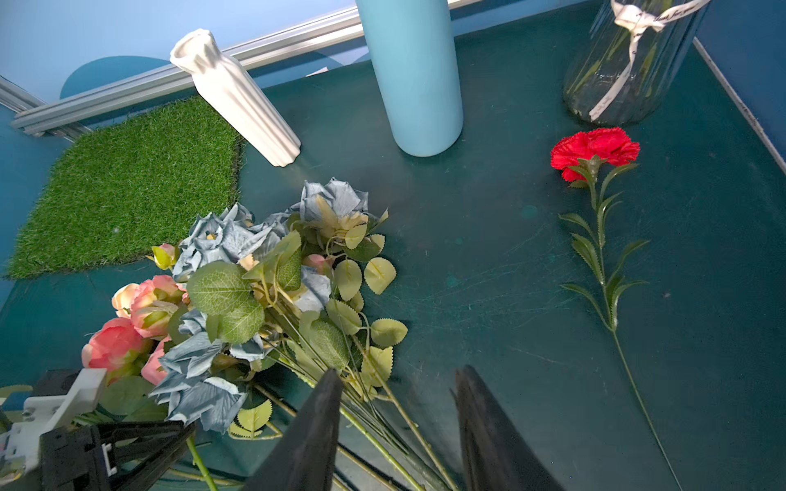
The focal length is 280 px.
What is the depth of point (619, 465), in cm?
22.5
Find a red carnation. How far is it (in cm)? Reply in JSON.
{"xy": [607, 142], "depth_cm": 27.7}
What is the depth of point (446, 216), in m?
0.35
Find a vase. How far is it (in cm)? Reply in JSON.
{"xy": [225, 84], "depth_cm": 32.5}
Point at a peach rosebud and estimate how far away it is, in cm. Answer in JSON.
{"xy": [116, 345], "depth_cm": 34.3}
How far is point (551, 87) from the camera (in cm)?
38.5
